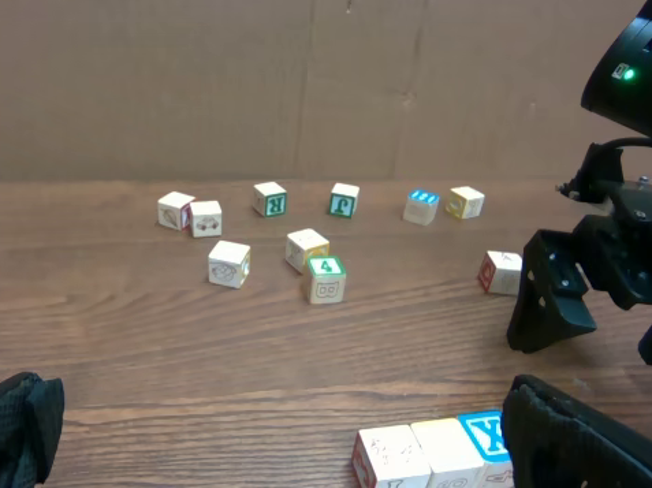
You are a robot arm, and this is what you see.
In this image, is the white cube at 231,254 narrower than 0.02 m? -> no
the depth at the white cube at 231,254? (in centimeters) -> 39.8
